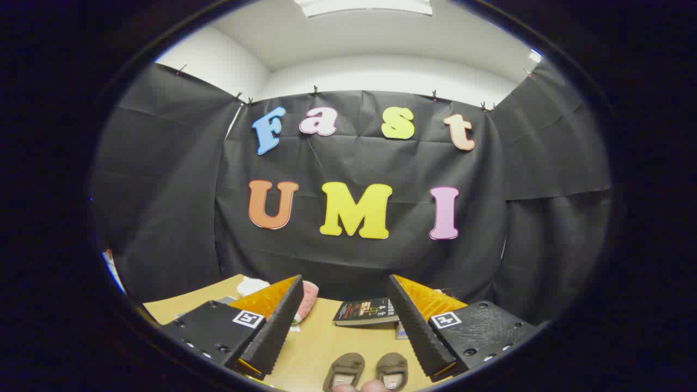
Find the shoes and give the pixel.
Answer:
(352,362)

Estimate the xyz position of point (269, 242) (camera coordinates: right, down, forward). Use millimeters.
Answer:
(-486, 287, 901)

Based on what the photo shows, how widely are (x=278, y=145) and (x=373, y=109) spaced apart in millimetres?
652

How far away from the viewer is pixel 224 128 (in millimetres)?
968

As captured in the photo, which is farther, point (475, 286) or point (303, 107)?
point (303, 107)

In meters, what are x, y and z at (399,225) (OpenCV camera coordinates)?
(0.229, 0.153, 0.852)

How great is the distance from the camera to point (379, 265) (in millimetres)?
829

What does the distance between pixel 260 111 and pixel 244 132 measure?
233mm

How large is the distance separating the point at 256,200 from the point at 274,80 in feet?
4.633

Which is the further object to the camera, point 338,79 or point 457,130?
point 338,79

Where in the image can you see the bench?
(321, 343)

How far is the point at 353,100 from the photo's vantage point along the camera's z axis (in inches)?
37.94

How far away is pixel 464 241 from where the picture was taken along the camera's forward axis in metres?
0.791

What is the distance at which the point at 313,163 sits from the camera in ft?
3.120

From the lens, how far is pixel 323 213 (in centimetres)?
90.4

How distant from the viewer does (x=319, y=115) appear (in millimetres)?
995

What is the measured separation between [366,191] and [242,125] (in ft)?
3.753

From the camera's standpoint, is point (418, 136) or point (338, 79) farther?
point (338, 79)

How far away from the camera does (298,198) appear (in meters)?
0.933
